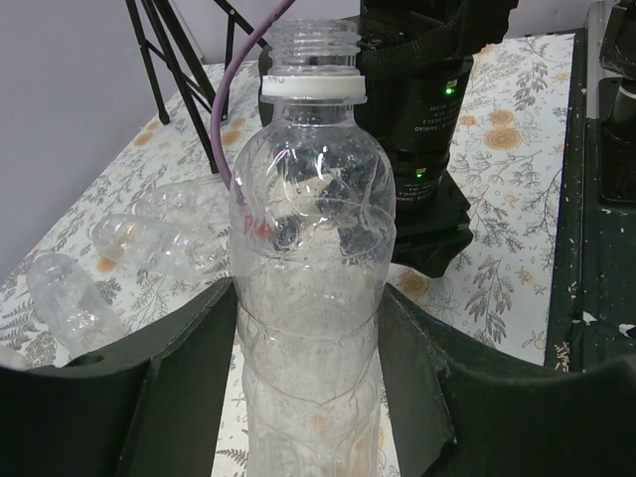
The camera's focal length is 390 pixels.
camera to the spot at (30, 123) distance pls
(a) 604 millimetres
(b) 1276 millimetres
a
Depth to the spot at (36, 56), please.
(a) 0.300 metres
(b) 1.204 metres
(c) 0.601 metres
c
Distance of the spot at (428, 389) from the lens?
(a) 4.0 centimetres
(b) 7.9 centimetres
b
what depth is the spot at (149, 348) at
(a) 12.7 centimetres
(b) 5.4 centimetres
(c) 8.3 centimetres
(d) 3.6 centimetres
c
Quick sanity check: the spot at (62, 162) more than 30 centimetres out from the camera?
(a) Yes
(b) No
a
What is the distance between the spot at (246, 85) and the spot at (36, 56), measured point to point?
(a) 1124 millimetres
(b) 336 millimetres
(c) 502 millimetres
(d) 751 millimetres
b
